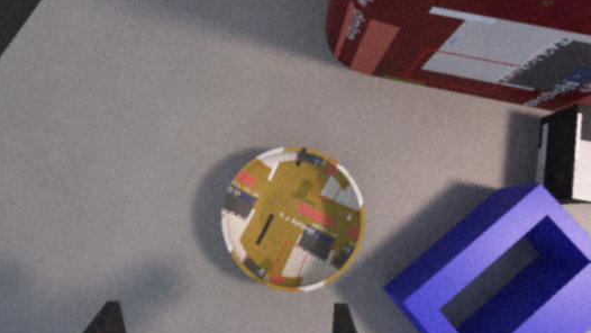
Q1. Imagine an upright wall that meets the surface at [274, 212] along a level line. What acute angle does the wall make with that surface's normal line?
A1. Approximately 0°

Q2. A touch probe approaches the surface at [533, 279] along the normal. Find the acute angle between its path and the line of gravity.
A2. Approximately 90°

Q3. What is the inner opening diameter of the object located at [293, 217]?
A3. Approximately 3.4 inches

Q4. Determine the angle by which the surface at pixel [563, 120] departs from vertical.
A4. Approximately 0°

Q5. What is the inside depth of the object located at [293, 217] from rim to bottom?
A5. Approximately 0.9 inches

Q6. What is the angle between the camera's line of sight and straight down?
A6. Approximately 9°

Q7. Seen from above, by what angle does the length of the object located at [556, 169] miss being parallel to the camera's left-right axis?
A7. Approximately 80°

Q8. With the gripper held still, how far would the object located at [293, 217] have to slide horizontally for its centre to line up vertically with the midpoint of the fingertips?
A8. Approximately 2.1 inches

